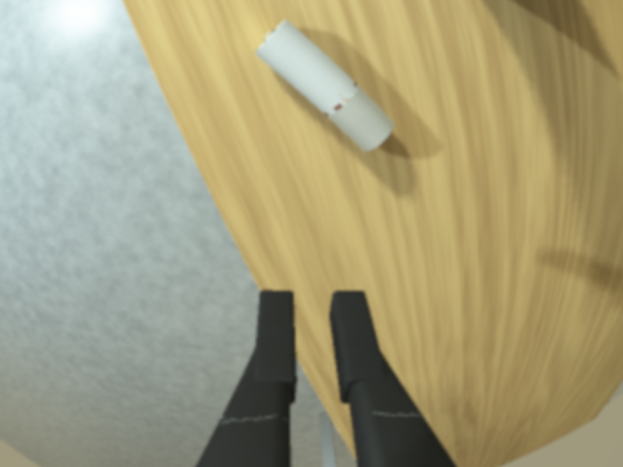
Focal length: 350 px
### Report the depth value at the battery located at (326,86).
14.1 centimeters

### Guess how far point (557,46) is from the lens.
15.2 centimeters

### Give me the depth of point (312,373).
27.8 centimeters

### How distant is point (312,373) from the battery located at (326,86)?
22.7 centimeters

### Would you say point (329,93) or point (195,221) is farther from the camera?
Point (195,221)

### What's the as-the-crow-flies distance from point (114,422) to point (329,93)?
266.5 centimeters

### Say the depth of point (14,140).
91.4 centimeters

### Give the depth of point (35,341) relative to the camera.
147.0 centimeters

